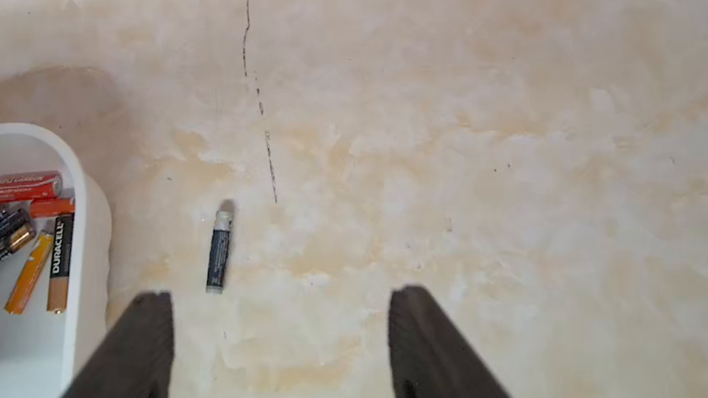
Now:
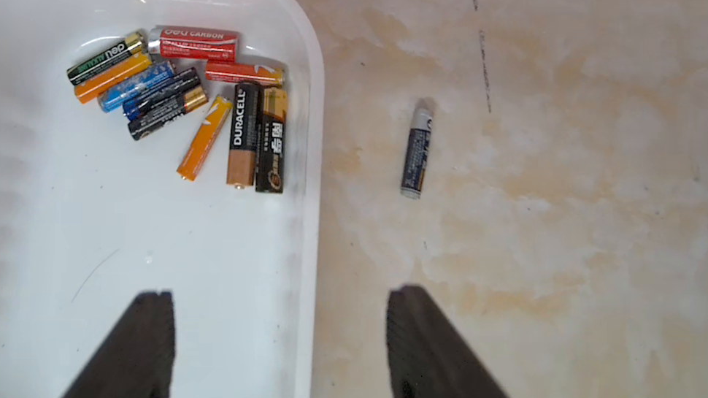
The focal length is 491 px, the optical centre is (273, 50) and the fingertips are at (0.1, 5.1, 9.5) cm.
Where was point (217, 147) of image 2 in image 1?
[41, 278]
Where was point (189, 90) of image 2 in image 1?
[15, 231]
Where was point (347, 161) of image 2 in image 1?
[157, 269]
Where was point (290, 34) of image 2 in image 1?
[71, 172]
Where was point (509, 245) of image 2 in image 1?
[296, 321]
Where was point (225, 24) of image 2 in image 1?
[43, 167]
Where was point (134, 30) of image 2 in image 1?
out of view
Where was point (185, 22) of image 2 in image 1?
[10, 171]
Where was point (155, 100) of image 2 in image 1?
out of view
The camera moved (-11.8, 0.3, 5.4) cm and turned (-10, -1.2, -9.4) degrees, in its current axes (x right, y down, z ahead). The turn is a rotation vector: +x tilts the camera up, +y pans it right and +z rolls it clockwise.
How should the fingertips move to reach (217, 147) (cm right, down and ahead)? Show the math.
In image 1: (41, 278)
Lens distortion: small
Corrected for the turn = (41, 278) rotated by (10, 1.2, 9.4) degrees = (41, 143)
Disparity in x = 41 − 217 = -176 px
Pixels from centre = 41 − 273 = -232 px
Depth = (focal length × move right − pixels from centre × move ahead) / disparity = (491 × (-11.8) − (-232) × 5.4) / (-176) = (-5793.8 − (-1252.8)) / (-176) = -4541 / (-176) = 25.8 cm
Right of the camera ≈ -2.9 cm
Down from the camera ≈ 4.7 cm
From the fingertips = (right, down, depth) − fingertips = (-2.9, 4.7, 25.8) − (0.1, 5.1, 9.5) = (-3.0, -0.4, 16.3) cm
Is that point where the fingertips would close? no
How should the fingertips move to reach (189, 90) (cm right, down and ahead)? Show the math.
In image 1: (15, 231)
Lens distortion: small
Corrected for the turn = (15, 231) rotated by (10, 1.2, 9.4) degrees = (20, 97)
Disparity in x = 20 − 189 = -169 px
Pixels from centre = 20 − 273 = -253 px
Depth = (focal length × move right − pixels from centre × move ahead) / disparity = (491 × (-11.8) − (-253) × 5.4) / (-169) = (-5793.8 − (-1366.2)) / (-169) = -4427.6 / (-169) = 26.2 cm
Right of the camera = (x − centre x) × depth / focal length = (189 − 273) × 26.2 / 491 = -4.5 cm
Down from the camera = (y − centre y) × depth / focal length = (90 − 50) × 26.2 / 491 = 2.1 cm
From the fingertips = (right, down, depth) − fingertips = (-4.5, 2.1, 26.2) − (0.1, 5.1, 9.5) = (-4.6, -3.0, 16.7) cm
Is that point where the fingertips would close? no
